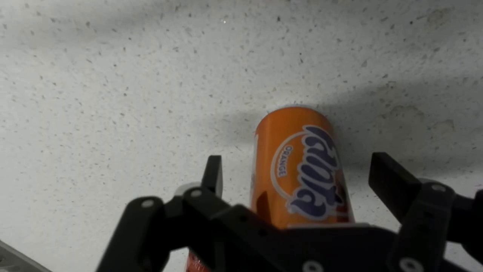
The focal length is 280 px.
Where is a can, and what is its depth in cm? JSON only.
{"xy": [299, 198], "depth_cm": 13.0}
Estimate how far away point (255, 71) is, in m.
0.170
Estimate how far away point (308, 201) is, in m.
0.128
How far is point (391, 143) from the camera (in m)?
0.196
